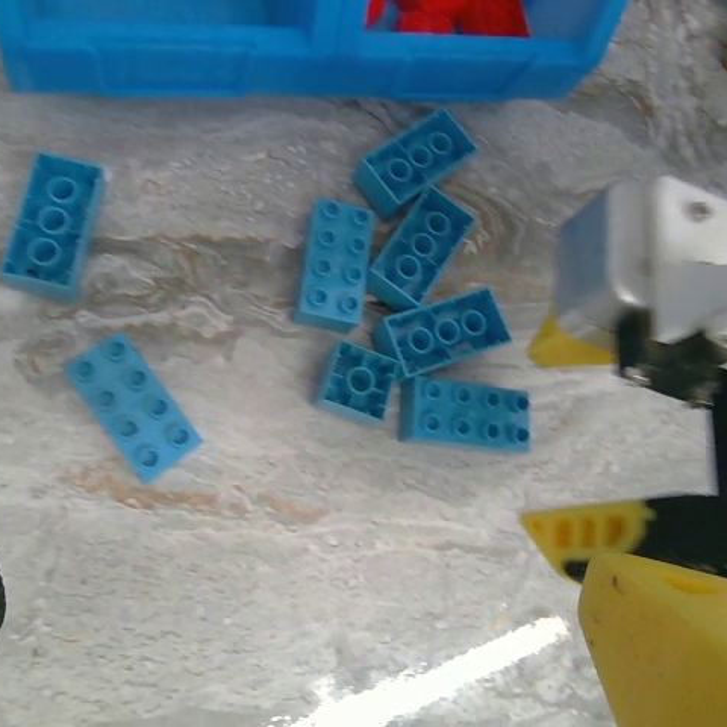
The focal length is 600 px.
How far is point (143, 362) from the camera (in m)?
0.269
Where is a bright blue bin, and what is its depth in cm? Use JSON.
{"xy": [146, 49], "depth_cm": 26.9}
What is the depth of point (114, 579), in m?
0.264
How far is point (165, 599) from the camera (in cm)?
26.6
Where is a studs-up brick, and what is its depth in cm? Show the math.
Pixel: (123, 393)
Endpoints: (91, 348), (174, 464)
Apparent span = sqrt((174 - 91)^2 + (464 - 348)^2) = 143 px
True span ≈ 6.4 cm
Depth = focal length * true span / apparent span = 600 * 6.4 / 143 = 26.9 cm
